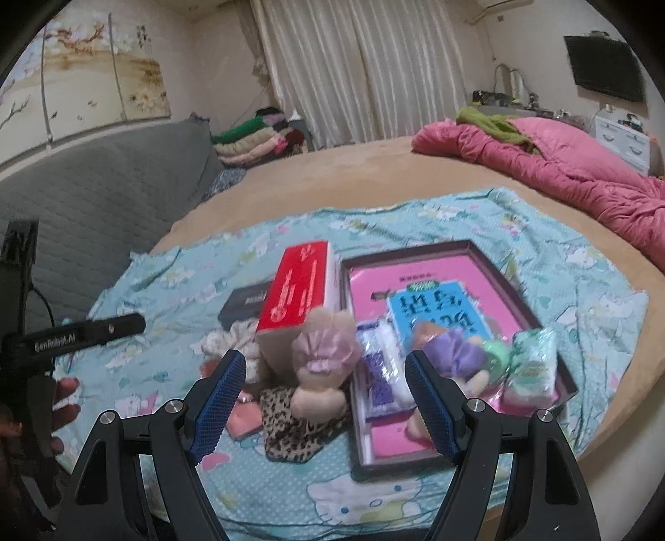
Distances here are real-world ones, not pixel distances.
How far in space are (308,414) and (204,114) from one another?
282.3 centimetres

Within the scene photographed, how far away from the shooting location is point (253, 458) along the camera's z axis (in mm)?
208

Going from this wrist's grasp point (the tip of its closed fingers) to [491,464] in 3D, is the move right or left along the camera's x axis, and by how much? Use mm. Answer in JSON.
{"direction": "right", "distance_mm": 43}

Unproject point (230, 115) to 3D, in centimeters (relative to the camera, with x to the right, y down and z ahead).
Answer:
(-106.7, -185.1, 222.3)

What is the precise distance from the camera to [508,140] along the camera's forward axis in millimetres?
703

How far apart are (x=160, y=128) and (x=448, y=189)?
155.6 centimetres

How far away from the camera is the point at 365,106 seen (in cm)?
230.1

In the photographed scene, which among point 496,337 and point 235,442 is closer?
point 235,442

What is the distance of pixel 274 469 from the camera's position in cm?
19.6

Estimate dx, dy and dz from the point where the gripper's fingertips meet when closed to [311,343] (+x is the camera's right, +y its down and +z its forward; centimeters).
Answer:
(-1.5, 1.2, 7.9)

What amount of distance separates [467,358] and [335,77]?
9.661ft

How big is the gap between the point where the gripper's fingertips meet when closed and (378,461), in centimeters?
12.3

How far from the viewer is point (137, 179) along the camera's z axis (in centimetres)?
83.4

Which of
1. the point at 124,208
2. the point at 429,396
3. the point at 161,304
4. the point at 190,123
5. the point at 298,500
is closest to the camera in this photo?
the point at 429,396

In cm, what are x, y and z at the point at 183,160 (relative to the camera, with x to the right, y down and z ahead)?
(-84.4, -72.8, 120.1)

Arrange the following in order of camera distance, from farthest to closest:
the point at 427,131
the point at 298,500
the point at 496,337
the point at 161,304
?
the point at 427,131 → the point at 161,304 → the point at 496,337 → the point at 298,500

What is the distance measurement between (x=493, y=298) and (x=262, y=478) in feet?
1.17

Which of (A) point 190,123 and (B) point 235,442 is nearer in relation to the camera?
(B) point 235,442

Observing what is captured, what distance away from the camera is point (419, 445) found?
0.614 feet

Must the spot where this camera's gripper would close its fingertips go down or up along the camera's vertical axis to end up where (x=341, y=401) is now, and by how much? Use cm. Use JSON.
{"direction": "down", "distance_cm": 6.7}

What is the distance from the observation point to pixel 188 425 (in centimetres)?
6.6

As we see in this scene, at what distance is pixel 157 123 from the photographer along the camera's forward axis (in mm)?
1232

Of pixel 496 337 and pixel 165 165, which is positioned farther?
pixel 165 165

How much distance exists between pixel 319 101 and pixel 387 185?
2.24m

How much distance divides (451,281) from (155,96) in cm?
208.2

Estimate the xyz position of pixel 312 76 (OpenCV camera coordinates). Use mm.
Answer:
(-159, -2196, 2052)

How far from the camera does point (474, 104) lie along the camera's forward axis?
2149mm
